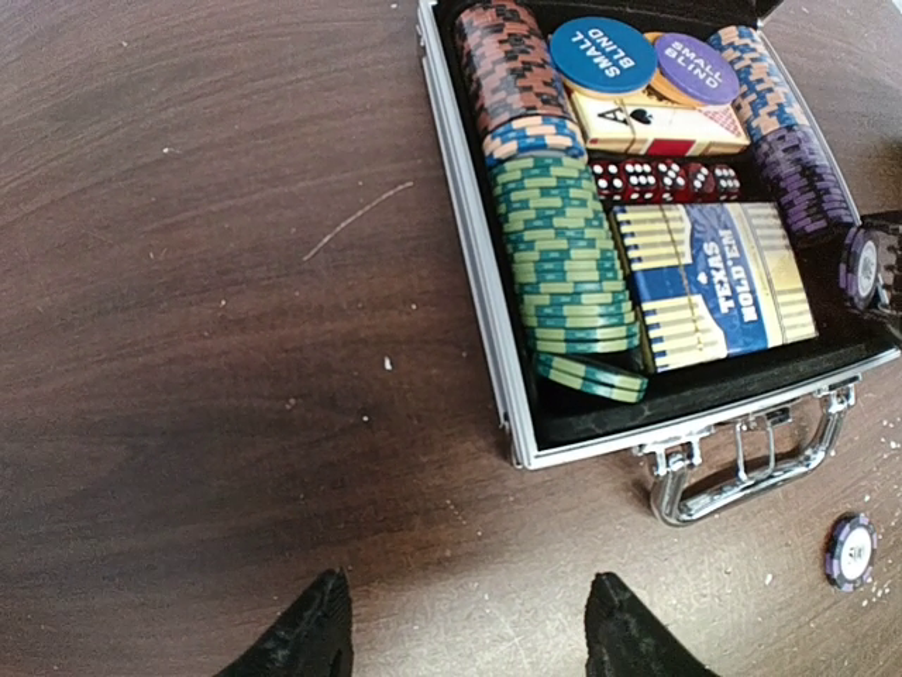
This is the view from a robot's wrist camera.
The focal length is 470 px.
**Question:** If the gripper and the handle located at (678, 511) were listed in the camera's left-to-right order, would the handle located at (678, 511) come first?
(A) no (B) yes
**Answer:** (A) no

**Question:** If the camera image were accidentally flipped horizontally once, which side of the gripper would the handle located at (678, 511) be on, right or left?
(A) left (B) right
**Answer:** (A) left

